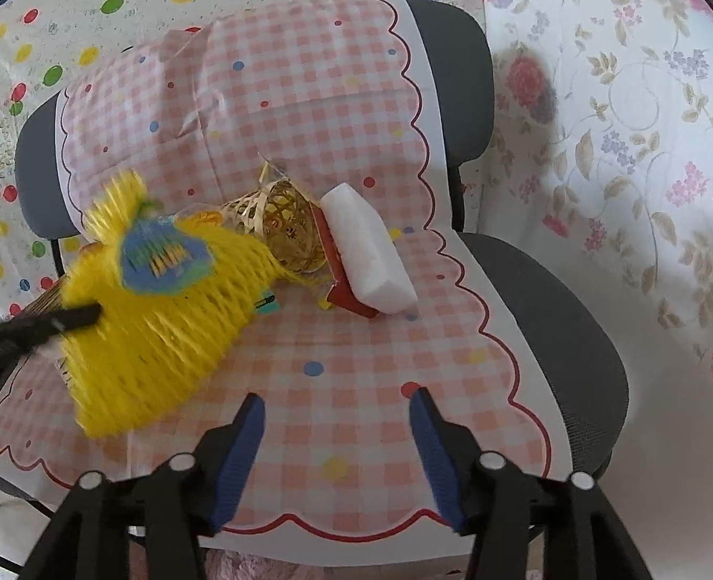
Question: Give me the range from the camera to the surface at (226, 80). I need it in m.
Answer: Depth: 0.333 m.

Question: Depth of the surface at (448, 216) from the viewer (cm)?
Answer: I'd estimate 43.2 cm.

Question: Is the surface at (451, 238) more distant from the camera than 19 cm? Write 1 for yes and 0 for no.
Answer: 1

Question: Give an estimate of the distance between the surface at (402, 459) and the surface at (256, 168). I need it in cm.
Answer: ~37.7 cm

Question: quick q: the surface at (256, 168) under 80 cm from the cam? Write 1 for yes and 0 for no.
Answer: 1

